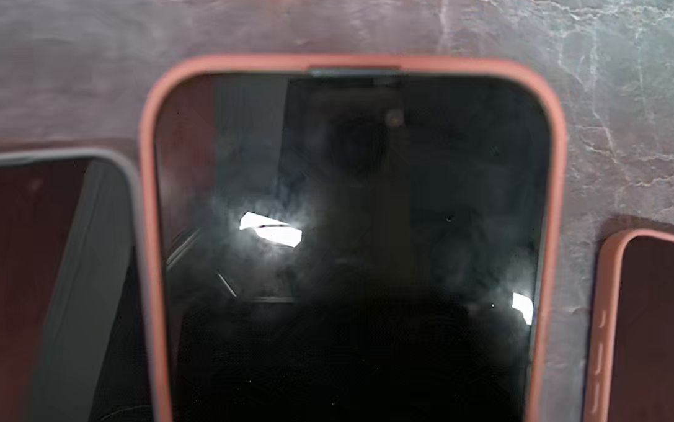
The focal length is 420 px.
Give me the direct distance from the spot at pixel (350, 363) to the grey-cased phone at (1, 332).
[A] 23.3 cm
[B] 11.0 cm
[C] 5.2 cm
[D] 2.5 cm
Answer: B
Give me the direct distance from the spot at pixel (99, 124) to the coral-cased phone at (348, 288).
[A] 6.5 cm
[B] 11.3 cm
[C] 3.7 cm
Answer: B
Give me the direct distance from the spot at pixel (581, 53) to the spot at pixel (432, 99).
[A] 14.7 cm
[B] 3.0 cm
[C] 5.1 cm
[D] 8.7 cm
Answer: A
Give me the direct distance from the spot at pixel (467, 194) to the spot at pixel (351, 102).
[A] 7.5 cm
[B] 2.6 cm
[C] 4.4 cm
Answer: B
